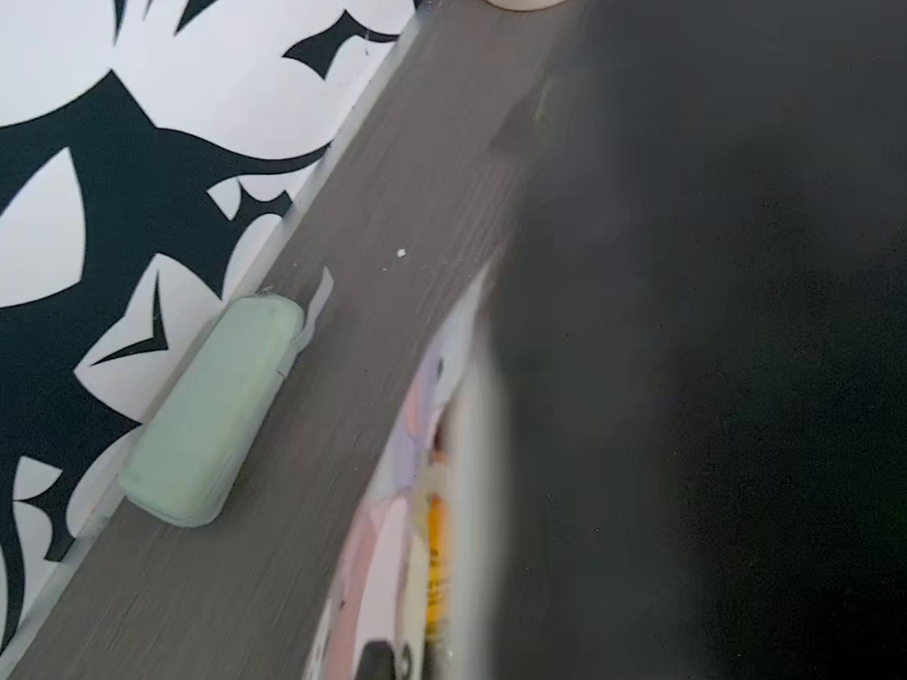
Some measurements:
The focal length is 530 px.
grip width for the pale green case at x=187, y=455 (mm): 70
